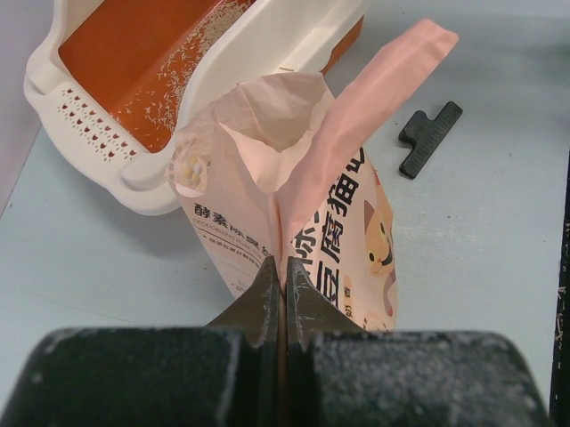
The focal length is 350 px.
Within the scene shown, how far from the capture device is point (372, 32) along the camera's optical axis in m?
0.454

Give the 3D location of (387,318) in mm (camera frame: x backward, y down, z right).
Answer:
(-266, 79, 77)

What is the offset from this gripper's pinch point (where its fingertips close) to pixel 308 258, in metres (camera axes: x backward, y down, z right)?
(-0.047, 0.006, 0.013)

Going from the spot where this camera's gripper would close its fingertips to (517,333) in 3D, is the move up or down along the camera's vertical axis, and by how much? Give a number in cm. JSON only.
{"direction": "down", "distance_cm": 9.6}

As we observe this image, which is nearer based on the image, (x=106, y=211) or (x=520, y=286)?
(x=520, y=286)

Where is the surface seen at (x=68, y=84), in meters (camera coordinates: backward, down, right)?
(-0.397, -0.153, -0.254)

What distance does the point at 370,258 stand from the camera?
0.844 feet

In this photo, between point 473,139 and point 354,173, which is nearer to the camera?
point 354,173

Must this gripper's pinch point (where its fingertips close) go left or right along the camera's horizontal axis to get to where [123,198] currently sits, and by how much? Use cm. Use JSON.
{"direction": "left", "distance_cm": 15.6}

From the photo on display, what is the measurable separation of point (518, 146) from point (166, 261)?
42.9 centimetres

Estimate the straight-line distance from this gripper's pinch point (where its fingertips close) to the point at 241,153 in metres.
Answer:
0.051

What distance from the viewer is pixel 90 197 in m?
0.478

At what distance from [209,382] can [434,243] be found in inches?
14.83

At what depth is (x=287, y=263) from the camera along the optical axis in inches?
5.23

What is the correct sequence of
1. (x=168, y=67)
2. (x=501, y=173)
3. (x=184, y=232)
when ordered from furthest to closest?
(x=168, y=67), (x=184, y=232), (x=501, y=173)

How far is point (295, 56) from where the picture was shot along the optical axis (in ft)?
1.097

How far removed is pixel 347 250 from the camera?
0.233 meters

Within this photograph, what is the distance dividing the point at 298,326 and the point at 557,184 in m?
0.404

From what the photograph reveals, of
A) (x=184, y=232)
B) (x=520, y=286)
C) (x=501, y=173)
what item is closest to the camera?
(x=520, y=286)

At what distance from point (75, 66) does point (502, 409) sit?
521 millimetres

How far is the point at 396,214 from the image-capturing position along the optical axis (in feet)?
1.268

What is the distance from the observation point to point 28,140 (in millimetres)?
528

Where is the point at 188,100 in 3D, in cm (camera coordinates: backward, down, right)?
(-29.4, -9.9, -8.4)

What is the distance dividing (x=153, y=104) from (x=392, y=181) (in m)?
0.343

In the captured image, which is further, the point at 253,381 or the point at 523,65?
the point at 523,65

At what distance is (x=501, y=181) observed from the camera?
373 mm

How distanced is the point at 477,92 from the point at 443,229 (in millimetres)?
173
